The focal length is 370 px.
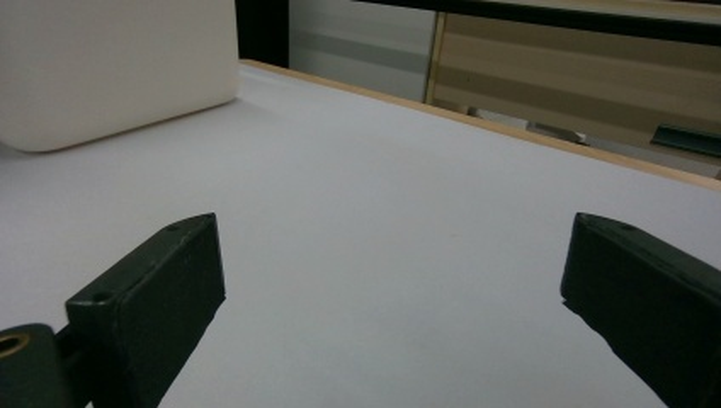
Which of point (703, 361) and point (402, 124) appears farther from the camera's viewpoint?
point (402, 124)

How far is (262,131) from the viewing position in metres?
0.393

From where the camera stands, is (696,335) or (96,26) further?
(96,26)

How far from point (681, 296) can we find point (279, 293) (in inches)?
6.91

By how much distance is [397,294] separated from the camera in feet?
0.683

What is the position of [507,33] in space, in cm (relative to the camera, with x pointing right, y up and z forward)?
(52.6, 60.7, 130.9)

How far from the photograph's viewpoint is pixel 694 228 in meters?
0.283

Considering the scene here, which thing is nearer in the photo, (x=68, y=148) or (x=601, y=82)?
(x=68, y=148)

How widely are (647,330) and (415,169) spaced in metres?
0.277

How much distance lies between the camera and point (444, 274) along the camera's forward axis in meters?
0.225

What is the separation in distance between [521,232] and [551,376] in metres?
0.116

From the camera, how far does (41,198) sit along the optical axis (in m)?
0.266

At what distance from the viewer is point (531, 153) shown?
386mm

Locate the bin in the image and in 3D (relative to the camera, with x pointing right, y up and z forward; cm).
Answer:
(109, 68), at (-22.5, 12.1, 32.9)

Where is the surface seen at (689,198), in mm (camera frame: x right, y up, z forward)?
(292, 5, 325)

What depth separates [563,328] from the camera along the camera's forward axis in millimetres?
194

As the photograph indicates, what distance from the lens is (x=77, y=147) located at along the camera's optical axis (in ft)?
1.109

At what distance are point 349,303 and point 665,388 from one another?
0.148 metres
